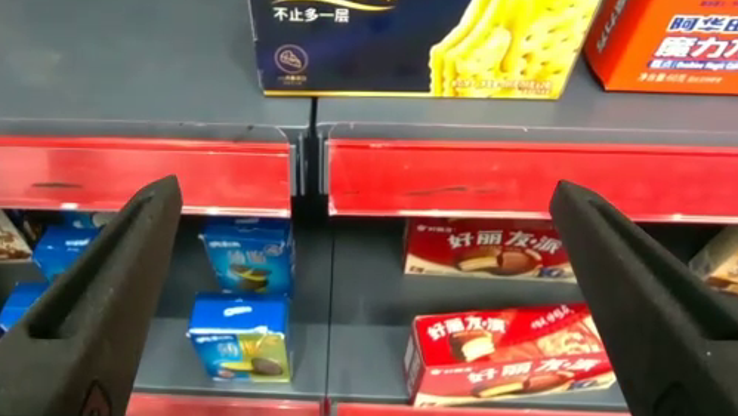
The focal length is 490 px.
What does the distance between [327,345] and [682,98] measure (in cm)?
43.7

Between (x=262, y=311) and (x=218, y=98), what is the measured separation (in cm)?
26.7

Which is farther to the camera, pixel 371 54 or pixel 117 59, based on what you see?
pixel 117 59

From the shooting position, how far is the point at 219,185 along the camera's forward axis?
246mm

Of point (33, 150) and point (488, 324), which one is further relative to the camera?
point (488, 324)

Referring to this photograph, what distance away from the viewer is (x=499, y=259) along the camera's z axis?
0.615m

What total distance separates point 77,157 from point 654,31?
293 mm

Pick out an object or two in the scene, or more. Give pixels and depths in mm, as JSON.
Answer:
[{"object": "navy cracker box", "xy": [434, 17], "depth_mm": 224}, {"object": "orange box", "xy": [720, 17], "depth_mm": 234}]

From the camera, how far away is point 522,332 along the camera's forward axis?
48.4 centimetres

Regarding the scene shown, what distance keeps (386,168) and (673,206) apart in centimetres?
14.7

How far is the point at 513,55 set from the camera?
0.788 feet

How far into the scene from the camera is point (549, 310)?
0.500 m

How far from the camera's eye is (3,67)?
26.4 cm

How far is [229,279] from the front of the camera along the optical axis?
0.572 m

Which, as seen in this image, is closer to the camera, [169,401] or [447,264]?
[169,401]

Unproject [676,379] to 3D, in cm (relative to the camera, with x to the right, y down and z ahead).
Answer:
(5.0, 2.8, 8.2)

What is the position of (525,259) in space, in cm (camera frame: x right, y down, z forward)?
(19.3, 6.4, 61.4)

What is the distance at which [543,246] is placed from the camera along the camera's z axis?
0.595 metres
